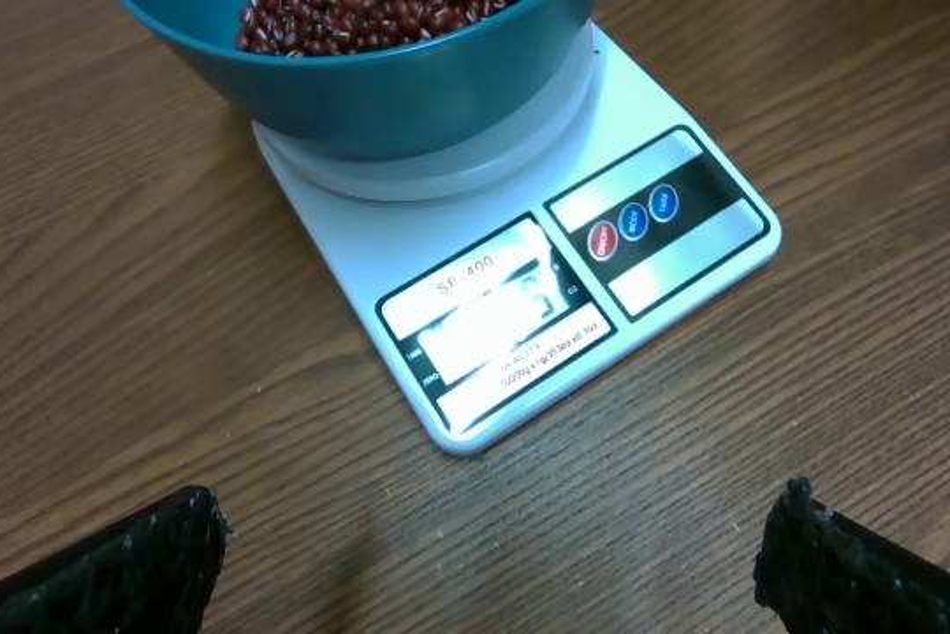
Can I get the width of the display at x=489, y=323? Measure in inches.

2.7 inches

the bowl vs the display at x=489, y=323, which is further away

The display

Find the depth of the scale. Measure in inches.

8.3 inches

